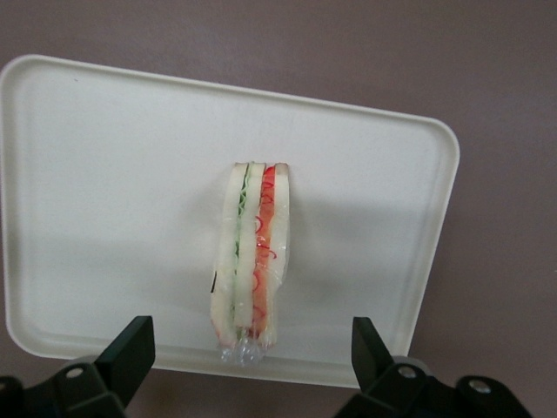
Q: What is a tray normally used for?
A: A tray is normally used for carrying or holding food and other items.
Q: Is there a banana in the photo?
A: No, there is no banana in the photo.
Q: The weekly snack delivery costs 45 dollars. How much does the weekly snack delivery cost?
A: 45 dollars
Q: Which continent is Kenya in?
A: Kenya is in Africa.
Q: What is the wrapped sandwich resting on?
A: A pale tray
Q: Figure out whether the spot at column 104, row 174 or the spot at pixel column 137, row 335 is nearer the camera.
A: It's the spot at pixel column 137, row 335.
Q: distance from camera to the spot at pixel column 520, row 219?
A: Depth: 30.9 cm.
